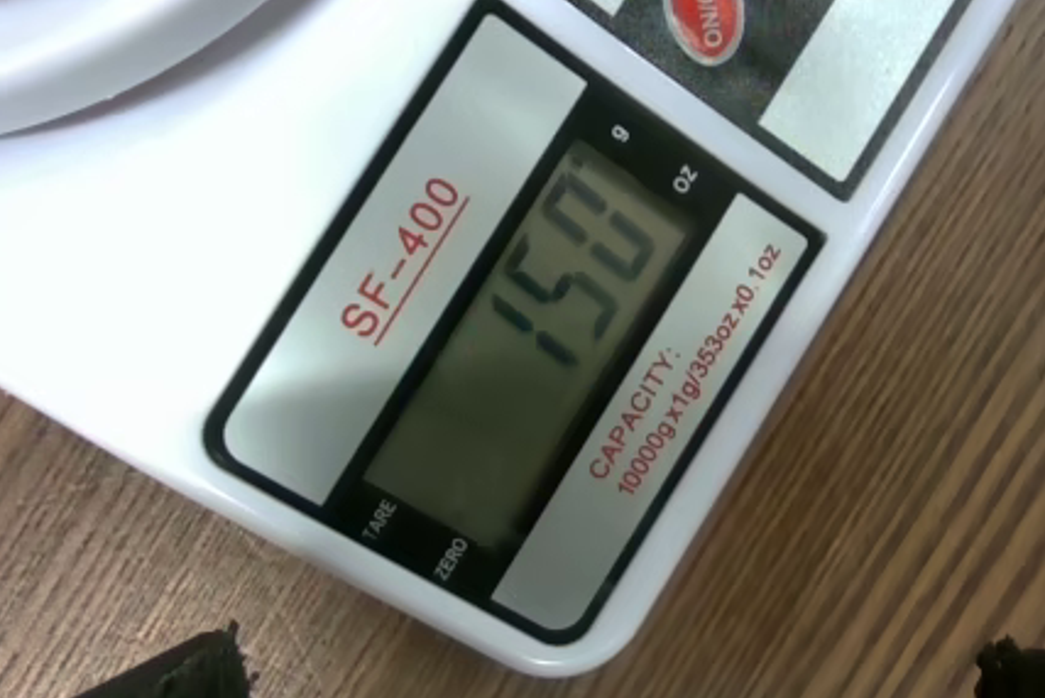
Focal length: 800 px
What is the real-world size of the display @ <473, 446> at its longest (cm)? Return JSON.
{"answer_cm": 5.1}
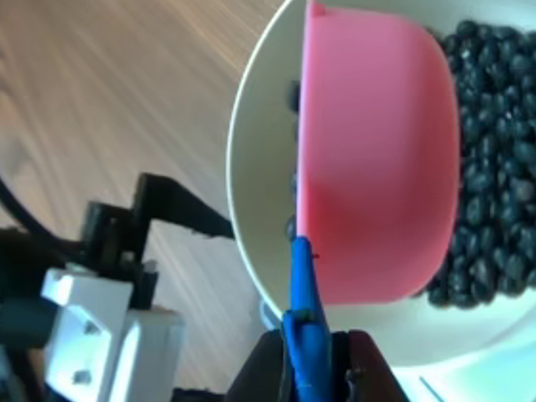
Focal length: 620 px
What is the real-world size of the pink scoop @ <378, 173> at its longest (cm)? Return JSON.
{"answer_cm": 6.6}
